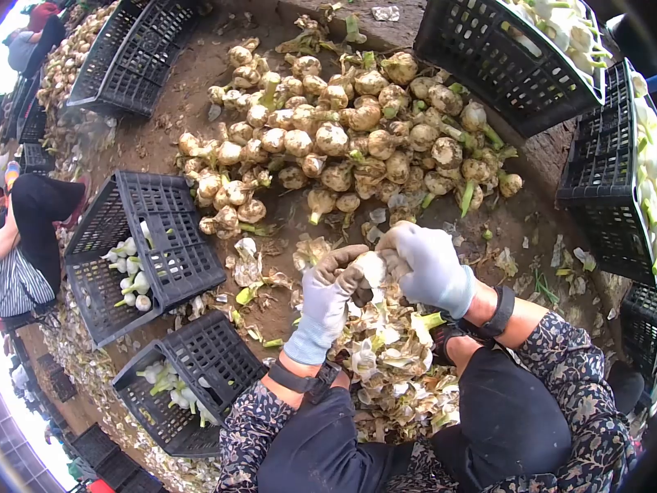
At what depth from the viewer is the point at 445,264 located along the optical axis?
0.845 ft

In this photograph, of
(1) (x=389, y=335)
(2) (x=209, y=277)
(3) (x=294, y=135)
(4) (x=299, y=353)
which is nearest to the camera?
(4) (x=299, y=353)

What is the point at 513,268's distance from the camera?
485mm

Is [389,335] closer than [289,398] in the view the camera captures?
No

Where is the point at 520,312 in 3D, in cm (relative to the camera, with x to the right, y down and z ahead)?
(23.2, 8.0, 23.3)

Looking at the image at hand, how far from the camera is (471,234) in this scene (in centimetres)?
49.9

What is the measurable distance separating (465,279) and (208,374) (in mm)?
502

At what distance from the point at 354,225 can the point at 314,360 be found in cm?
29.7

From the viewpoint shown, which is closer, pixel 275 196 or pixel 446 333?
pixel 446 333

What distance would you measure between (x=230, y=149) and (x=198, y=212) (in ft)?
0.618

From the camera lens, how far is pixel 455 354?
40.6 centimetres

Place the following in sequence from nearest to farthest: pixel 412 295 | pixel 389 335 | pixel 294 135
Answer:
pixel 412 295, pixel 294 135, pixel 389 335

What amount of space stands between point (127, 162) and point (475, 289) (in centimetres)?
96.9

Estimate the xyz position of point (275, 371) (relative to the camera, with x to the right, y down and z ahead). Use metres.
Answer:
(-0.068, 0.164, 0.298)

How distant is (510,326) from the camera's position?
23.5cm

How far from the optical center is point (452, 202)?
1.614 ft

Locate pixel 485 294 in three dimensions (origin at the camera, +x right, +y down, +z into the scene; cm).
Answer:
(18.3, 5.6, 25.1)

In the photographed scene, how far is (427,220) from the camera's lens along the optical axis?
51.3 centimetres

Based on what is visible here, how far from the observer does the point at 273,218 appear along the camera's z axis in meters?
0.552

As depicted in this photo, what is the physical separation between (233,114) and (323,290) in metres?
0.484

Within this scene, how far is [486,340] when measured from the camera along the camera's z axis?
27.9 centimetres

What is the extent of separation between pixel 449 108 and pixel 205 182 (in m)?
0.497
